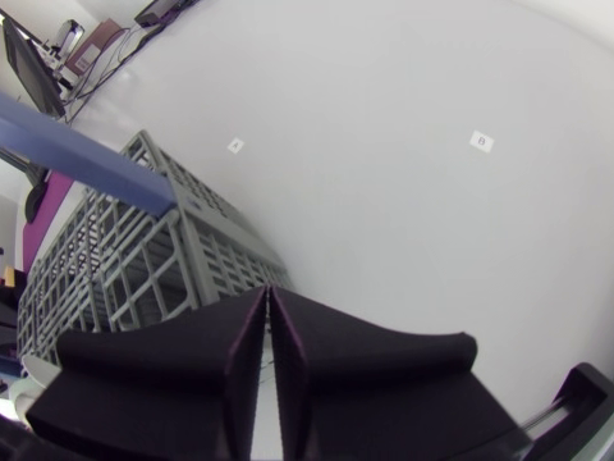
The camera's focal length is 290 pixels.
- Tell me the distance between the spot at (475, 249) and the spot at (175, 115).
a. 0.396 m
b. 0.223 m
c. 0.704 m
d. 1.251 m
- a
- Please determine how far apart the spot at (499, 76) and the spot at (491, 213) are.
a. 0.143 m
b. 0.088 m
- a
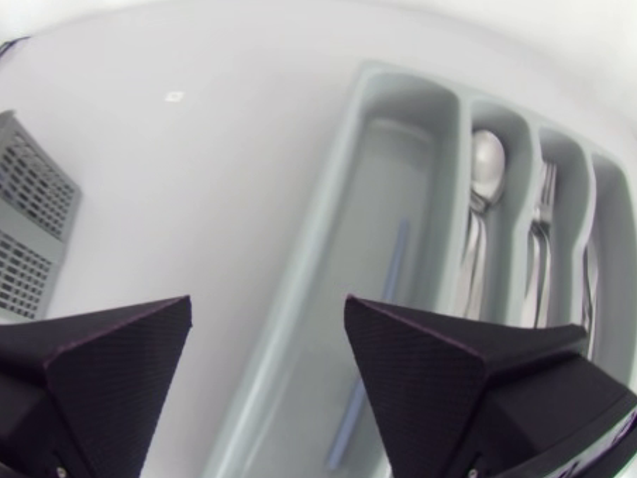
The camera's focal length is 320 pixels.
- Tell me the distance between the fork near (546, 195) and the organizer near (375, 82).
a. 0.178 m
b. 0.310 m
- a
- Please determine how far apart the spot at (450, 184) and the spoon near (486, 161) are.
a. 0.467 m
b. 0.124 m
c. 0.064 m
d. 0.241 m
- c
